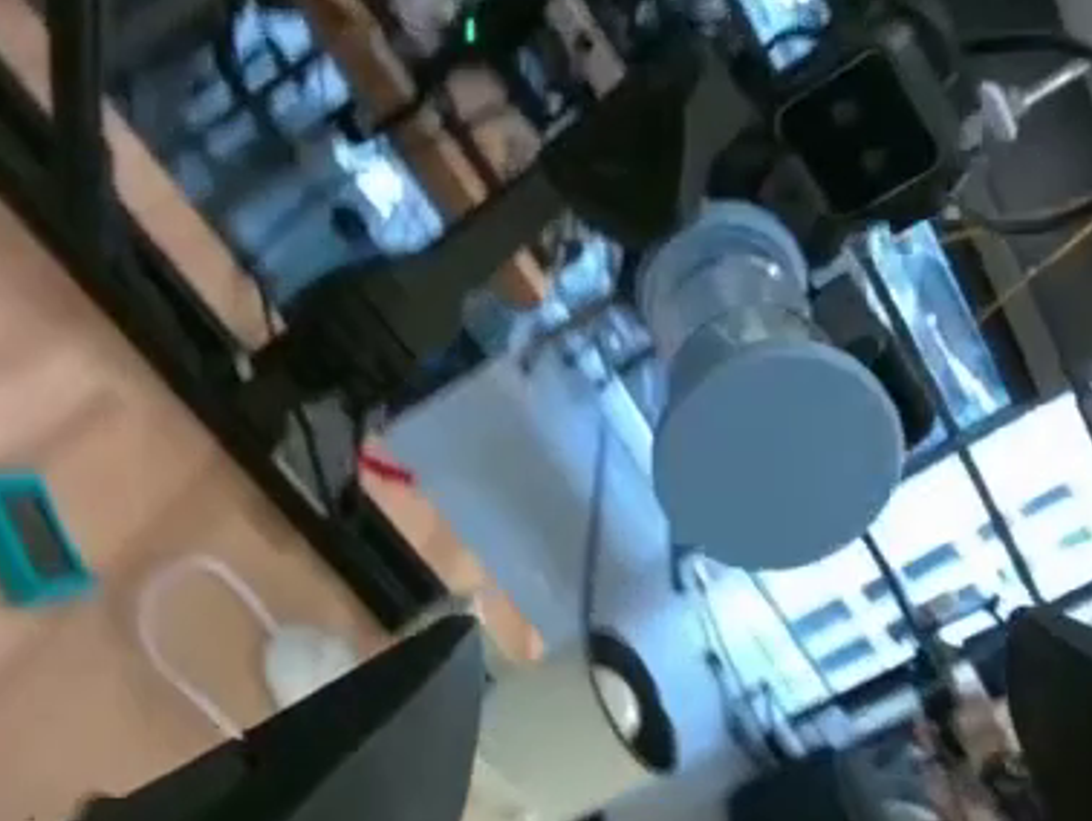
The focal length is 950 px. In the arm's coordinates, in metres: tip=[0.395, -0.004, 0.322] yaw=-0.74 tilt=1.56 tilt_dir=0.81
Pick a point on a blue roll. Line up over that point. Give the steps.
Blue roll: pixel (764, 426)
Going straight down, the gripper lands: left of the image
Gap right in the image ≈ -0.006 m (measured in the arm's xy plane; from this camera angle, the point appears right of the landing spot)
Gap up in the image ≈ 0.058 m
Image right, in the arm's axes = (cos(yaw), sin(yaw)) = (cos(-0.74), sin(-0.74)) = (0.738, -0.674)
Image up, in the arm's axes = (-sin(yaw), cos(yaw)) = (0.674, 0.738)
Move = gap right × image right + gap up × image up = -0.006 × (0.738, -0.674) + 0.058 × (0.674, 0.738) = (0.035, 0.047) m
Goal = tip + move = (0.395, -0.004) + (0.035, 0.047) = (0.430, 0.043) m
Distance to move = √(0.035² + 0.047²) = 0.059 m
Already lined up (within 0.02 m)? 0.059 ≥ 0.02, so no
